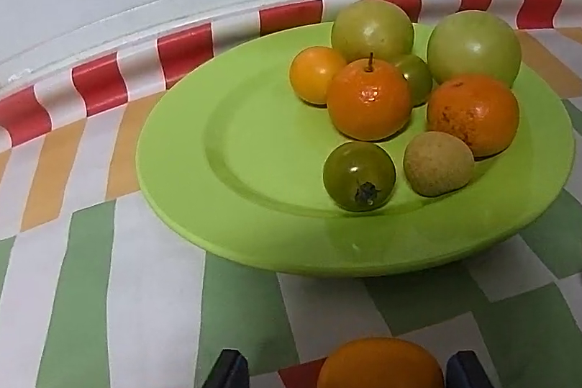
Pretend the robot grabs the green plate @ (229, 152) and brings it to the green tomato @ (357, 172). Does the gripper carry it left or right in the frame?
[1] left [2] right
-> 2
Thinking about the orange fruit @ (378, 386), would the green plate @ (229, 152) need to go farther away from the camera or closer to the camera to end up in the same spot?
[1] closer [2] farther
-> 1
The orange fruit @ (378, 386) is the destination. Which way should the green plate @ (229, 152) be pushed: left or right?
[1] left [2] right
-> 2
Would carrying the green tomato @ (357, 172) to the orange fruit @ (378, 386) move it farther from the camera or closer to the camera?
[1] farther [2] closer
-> 2
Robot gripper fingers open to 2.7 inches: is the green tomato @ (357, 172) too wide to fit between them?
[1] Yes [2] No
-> 2
